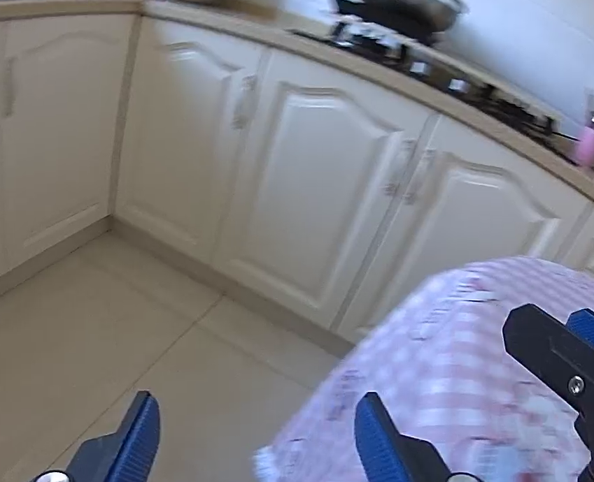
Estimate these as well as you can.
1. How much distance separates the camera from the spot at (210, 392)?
991 mm
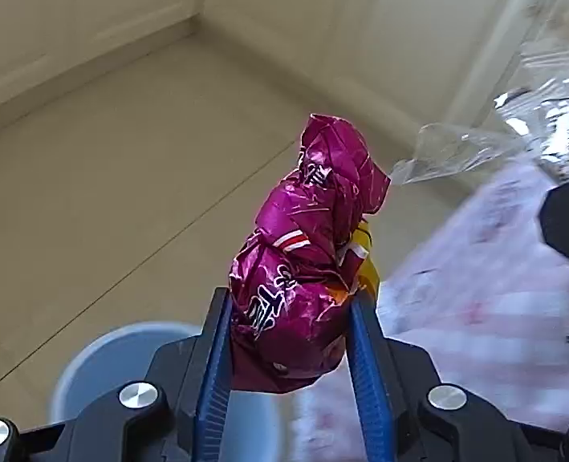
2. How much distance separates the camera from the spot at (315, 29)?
1116 mm
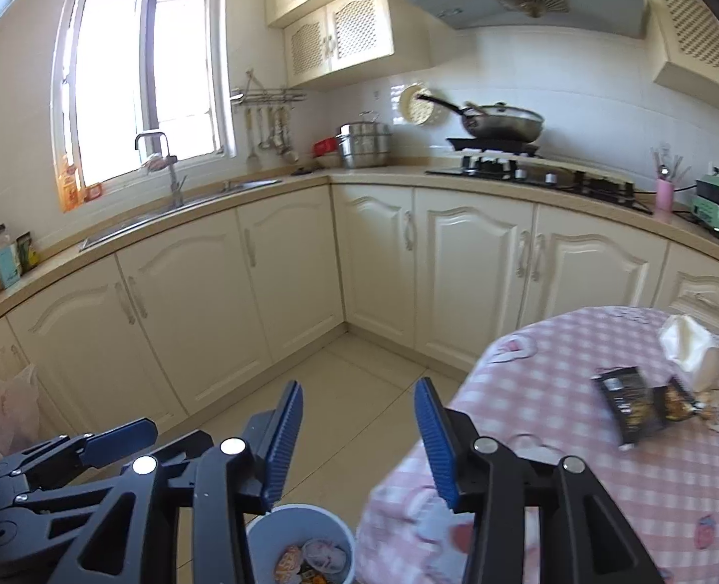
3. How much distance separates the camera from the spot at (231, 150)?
1418 mm
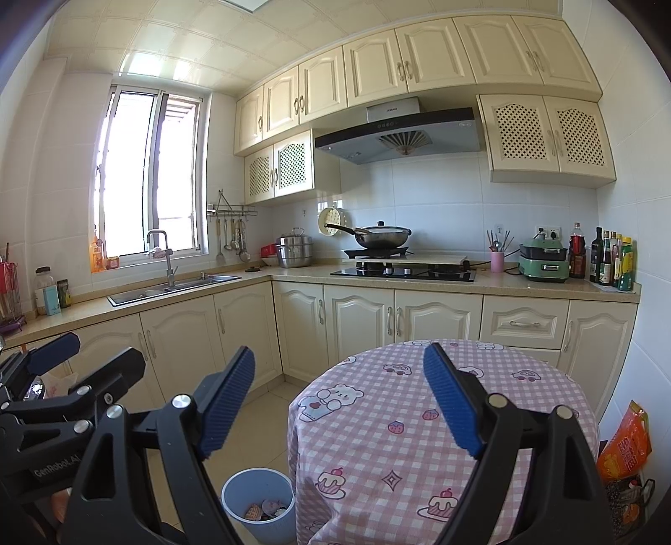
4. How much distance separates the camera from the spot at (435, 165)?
1465 mm
